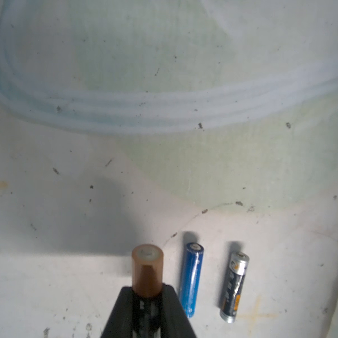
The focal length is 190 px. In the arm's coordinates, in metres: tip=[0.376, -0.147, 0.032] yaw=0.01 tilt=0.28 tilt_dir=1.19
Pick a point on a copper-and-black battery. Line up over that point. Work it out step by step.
Copper-and-black battery: at (147, 272)
Where the gripper would land: (147, 285)
Offset right in the image ~ -0.001 m
Offset up in the image ~ 0.016 m
Image right, in the arm's axes = (cos(yaw), sin(yaw)) = (cos(0.01), sin(0.01)) = (1.000, 0.010)
Image up, in the arm's axes = (-sin(yaw), cos(yaw)) = (-0.010, 1.000)
Move = offset right * image right + offset up * image up = -0.001 * (1.000, 0.010) + 0.016 * (-0.010, 1.000) = (-0.001, 0.016) m
Goal = tip + move = (0.376, -0.147) + (-0.001, 0.016) = (0.375, -0.131) m
Length of the move = sqrt((-0.001)**2 + 0.016**2) = 0.016 m
Lined up before moving (within 0.02 m)? 0.016 < 0.02, so yes
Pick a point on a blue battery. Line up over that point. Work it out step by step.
Blue battery: at (192, 277)
Where the gripper would land: (147, 285)
Offset right in the image ~ 0.028 m
Offset up in the image ~ -0.006 m (measured in the arm's xy plane; from this camera angle, the point appears above the landing spot)
Image right, in the arm's axes = (cos(yaw), sin(yaw)) = (cos(0.01), sin(0.01)) = (1.000, 0.010)
Image up, in the arm's axes = (-sin(yaw), cos(yaw)) = (-0.010, 1.000)
Move = offset right * image right + offset up * image up = 0.028 * (1.000, 0.010) + (-0.006) * (-0.010, 1.000) = (0.028, -0.006) m
Goal = tip + move = (0.376, -0.147) + (0.028, -0.006) = (0.404, -0.153) m
Length of the move = sqrt(0.028**2 + (-0.006)**2) = 0.029 m
Lined up before moving (within 0.02 m)? 0.029 >= 0.02, so no
